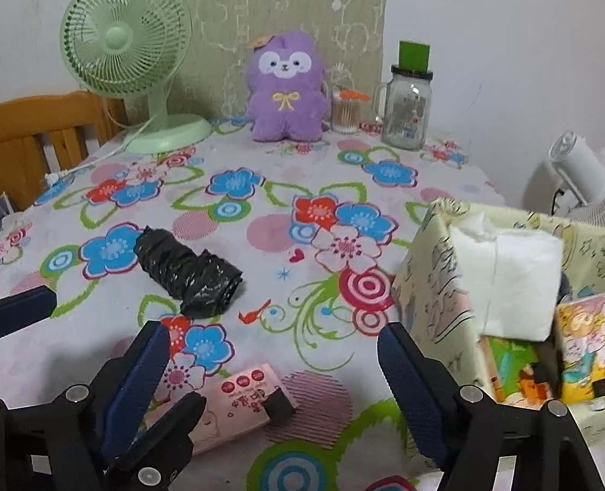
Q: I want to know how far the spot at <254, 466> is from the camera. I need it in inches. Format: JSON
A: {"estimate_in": 6.4}
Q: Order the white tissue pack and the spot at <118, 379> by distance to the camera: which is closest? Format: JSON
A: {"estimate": "spot at <118, 379>"}
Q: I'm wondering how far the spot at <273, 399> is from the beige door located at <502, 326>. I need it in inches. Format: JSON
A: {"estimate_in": null}
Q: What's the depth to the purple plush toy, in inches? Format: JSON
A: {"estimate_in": 19.7}
